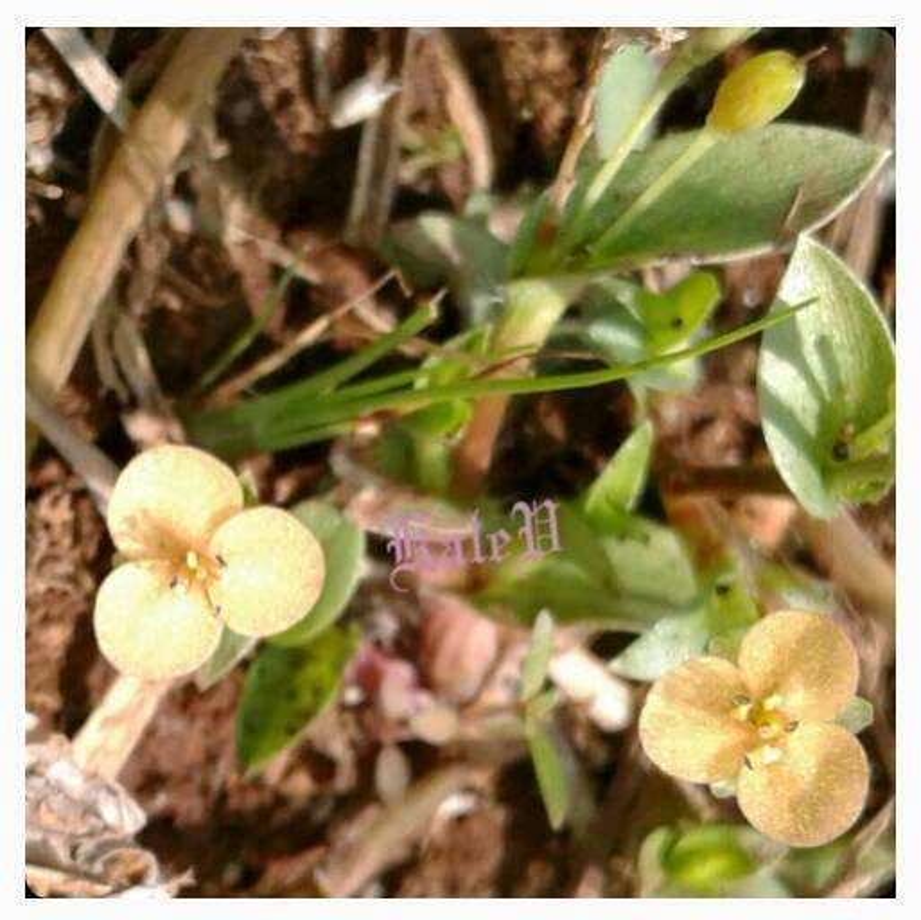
how far between the fallen dry stem @ (x=122, y=205) and the pale yellow flower @ (x=769, y=728)
49 mm

Let's figure out how wide the fallen dry stem @ (x=122, y=205) is.
Roughly 3 mm.

What's the actual width across the pale yellow flower @ (x=769, y=728)?
Roughly 13 mm.

How much jaw opening does the green leaf @ (x=735, y=193) require?
Close to 7 mm.

Measure longest side of the narrow grass-like leaf @ (x=343, y=405).
It's about 39 mm long.

